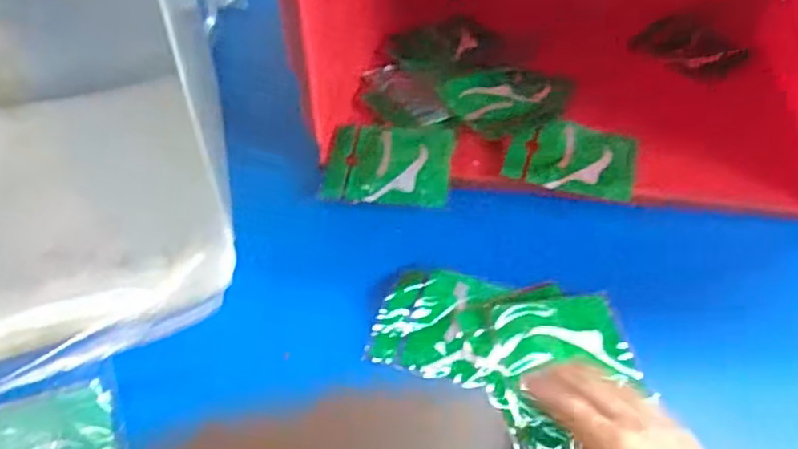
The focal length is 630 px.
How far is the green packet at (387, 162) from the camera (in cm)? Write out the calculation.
Opposite edges: (327, 162), (450, 169)
True span ≈ 12.9 cm
Span in pixels = √((450 − 327)² + (169 − 162)²) = 123 px
Depth = focal length × true span ÷ span in pixels = 630 × 12.9 ÷ 123 = 66.1 cm
